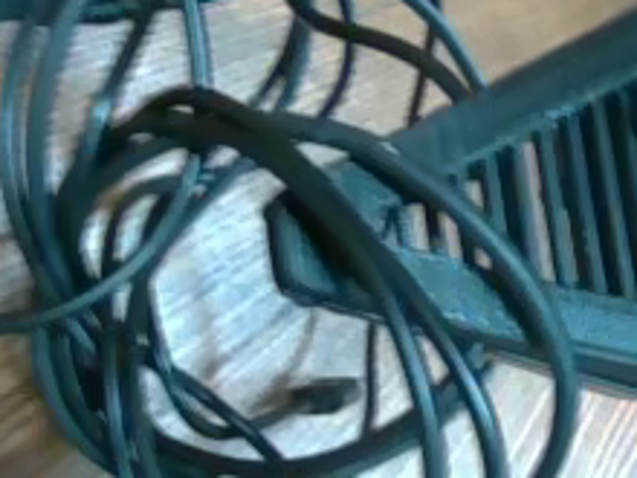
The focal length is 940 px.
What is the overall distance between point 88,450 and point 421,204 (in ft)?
0.285

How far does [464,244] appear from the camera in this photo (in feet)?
0.441

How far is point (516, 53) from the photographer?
431mm

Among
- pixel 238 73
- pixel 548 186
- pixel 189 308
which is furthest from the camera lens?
pixel 238 73

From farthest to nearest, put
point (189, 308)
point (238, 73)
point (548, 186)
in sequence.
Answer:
point (238, 73)
point (189, 308)
point (548, 186)

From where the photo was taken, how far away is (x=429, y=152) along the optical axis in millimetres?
141

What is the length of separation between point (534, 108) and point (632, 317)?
0.114ft

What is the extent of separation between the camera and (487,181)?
0.470 feet

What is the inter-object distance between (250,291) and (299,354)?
0.024 metres

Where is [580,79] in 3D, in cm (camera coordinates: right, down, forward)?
(4.0, -2.4, 14.2)

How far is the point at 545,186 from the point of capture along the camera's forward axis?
144 millimetres

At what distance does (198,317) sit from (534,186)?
0.365ft

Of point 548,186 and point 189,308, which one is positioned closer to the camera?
point 548,186

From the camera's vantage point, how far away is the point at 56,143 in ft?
0.688

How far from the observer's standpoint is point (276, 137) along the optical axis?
0.439 feet

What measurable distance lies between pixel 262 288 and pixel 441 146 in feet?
0.392

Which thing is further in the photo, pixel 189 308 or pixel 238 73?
pixel 238 73

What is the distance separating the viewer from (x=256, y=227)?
258mm

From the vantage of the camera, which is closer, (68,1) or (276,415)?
(68,1)

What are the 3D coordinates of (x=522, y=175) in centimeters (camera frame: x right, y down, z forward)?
(3.1, -1.0, 14.2)

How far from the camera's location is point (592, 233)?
0.143 metres

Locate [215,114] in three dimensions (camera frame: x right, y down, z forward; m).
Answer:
(-0.015, -0.018, 0.138)
